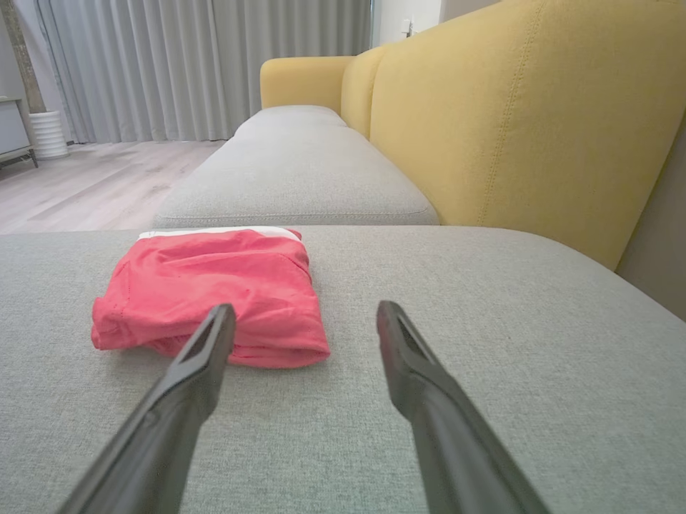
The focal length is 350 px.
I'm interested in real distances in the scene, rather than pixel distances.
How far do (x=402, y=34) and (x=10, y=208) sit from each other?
2.414m

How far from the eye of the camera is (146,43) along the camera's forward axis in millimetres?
3148

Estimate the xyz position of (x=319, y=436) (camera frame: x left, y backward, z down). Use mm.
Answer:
(13, -186, 99)

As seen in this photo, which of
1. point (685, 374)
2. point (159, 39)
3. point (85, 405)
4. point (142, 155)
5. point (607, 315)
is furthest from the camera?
point (159, 39)

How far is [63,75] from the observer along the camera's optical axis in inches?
123.41

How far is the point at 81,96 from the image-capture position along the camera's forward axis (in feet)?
10.616

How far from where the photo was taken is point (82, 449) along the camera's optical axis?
0.164 m

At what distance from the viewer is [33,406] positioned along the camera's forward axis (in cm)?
18.2

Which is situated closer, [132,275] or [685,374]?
[132,275]

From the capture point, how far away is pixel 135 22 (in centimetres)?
306.8

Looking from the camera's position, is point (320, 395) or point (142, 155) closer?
point (320, 395)

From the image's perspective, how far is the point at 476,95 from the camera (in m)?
0.630

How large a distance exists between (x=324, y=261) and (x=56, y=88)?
4.217 meters

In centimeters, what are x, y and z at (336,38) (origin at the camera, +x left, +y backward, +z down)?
(7.2, -334.1, -198.2)

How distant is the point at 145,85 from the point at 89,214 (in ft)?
7.718

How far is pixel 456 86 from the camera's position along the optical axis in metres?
0.708

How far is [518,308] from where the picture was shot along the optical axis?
1.013 ft

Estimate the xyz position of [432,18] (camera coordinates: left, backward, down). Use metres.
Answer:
(-0.416, -1.786, -1.125)

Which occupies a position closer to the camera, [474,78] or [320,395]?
[320,395]

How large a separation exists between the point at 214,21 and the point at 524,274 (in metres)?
3.741

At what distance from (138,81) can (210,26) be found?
0.852m

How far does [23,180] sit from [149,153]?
982 millimetres

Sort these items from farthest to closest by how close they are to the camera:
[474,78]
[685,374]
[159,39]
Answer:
[159,39]
[474,78]
[685,374]
